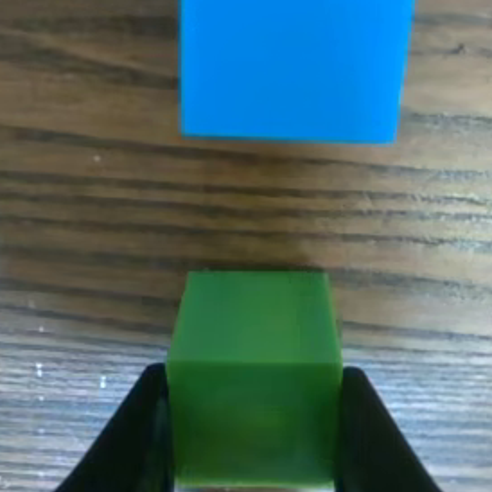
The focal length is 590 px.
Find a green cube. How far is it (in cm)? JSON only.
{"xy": [254, 352], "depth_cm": 8.8}
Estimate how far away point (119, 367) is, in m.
0.12
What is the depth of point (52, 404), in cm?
12.2
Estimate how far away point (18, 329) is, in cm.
11.4
